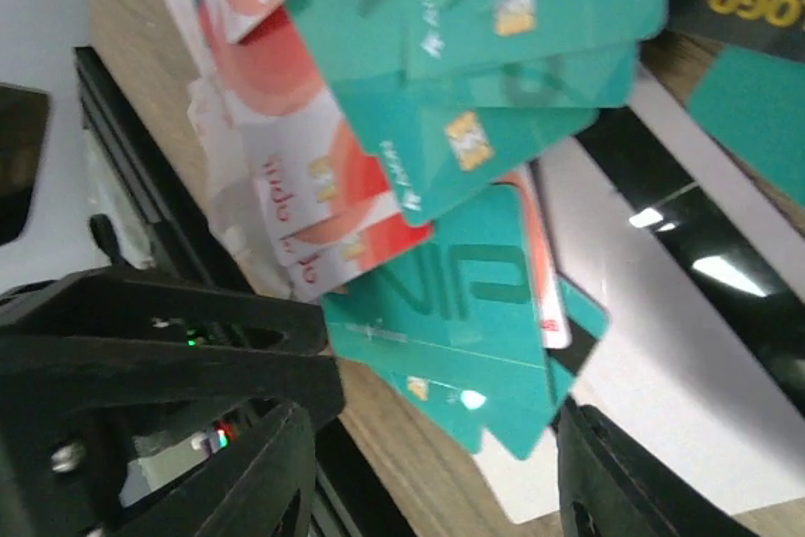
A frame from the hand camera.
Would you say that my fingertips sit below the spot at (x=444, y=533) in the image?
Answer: No
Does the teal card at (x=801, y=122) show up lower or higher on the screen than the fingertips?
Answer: Higher
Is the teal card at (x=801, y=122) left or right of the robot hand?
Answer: Right
